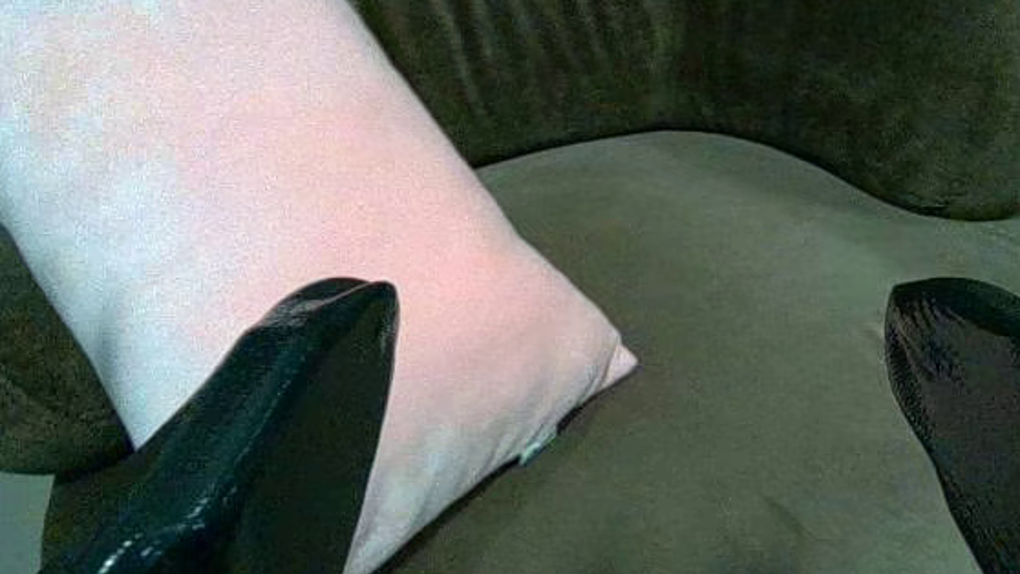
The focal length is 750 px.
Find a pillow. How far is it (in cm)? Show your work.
Pixel: (216, 147)
Edges: (93, 363), (418, 99)
Size in the image = sqrt((418 - 93)^2 + (363 - 99)^2) = 419 px
Physical size: about 23.5 cm
Distance from the camera = focal length * physical size / size in the image = 750 * 23.5 / 419 = 42.1 cm
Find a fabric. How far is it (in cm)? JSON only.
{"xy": [737, 521], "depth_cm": 42.1}
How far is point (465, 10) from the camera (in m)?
0.599
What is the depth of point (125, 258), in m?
0.380
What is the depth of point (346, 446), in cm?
8.2
